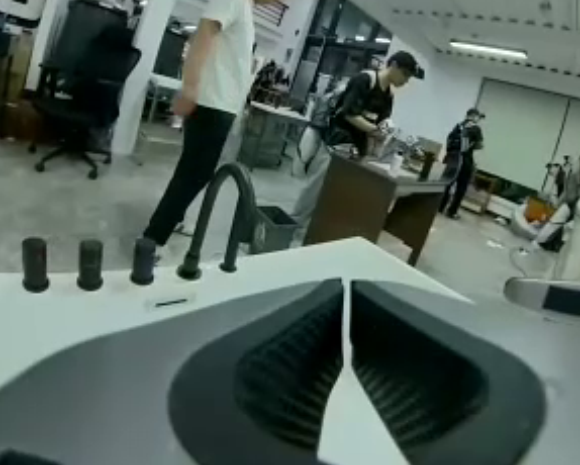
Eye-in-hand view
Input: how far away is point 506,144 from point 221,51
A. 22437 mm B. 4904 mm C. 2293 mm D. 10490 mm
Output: B.
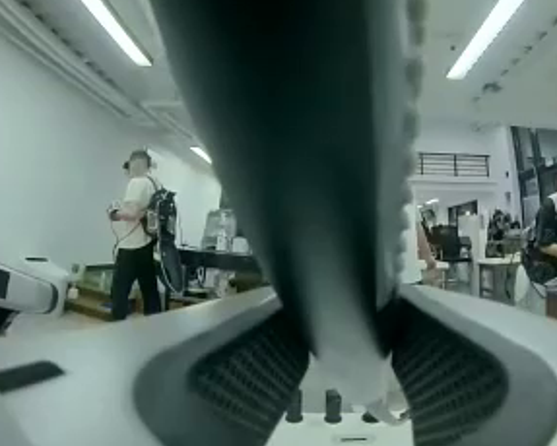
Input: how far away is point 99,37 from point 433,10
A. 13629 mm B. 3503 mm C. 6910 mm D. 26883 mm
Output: B.
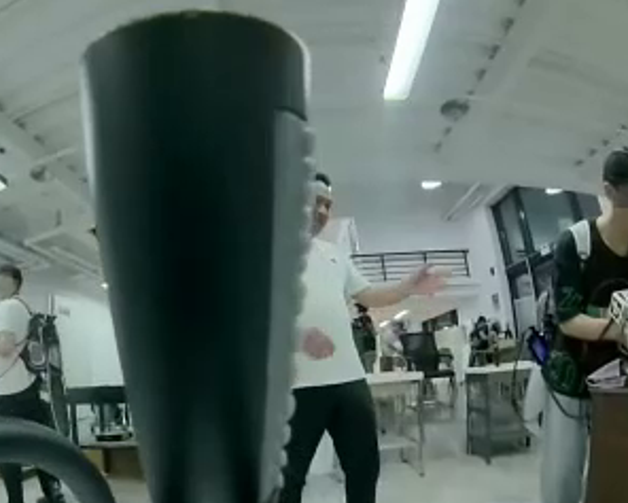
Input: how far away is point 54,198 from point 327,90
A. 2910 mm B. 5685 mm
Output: A.
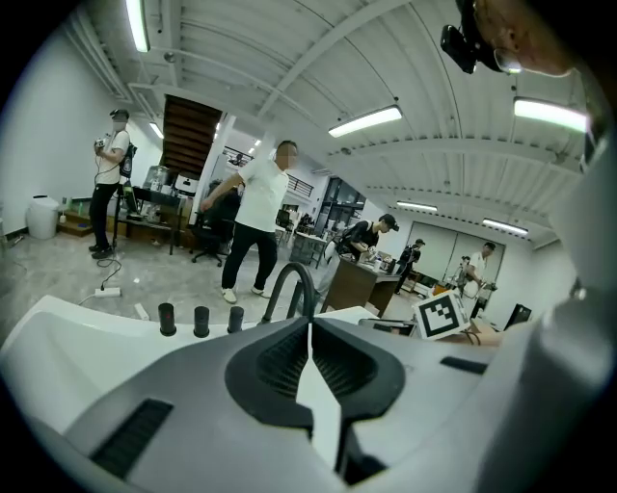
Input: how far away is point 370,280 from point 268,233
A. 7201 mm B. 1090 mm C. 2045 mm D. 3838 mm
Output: B.
